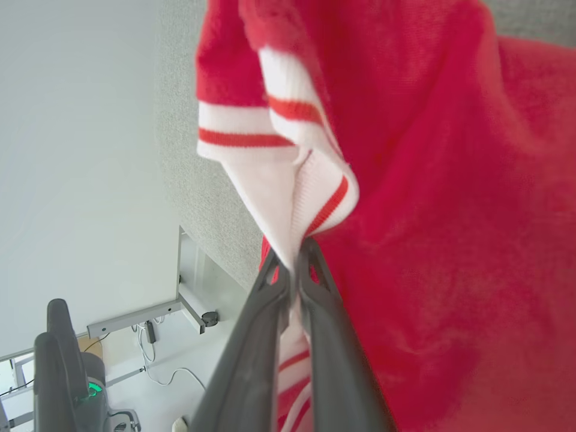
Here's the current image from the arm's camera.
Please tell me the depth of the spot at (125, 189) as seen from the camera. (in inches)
Approximately 30.8 inches.
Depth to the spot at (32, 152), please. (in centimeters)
Approximately 65.8 centimeters.
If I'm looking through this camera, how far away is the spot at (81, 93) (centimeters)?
Approximately 61.7 centimeters.
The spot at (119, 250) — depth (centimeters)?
Approximately 88.6 centimeters.
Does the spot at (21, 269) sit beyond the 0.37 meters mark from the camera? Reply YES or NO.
YES.
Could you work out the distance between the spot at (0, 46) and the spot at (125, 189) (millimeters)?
Approximately 363 millimeters.
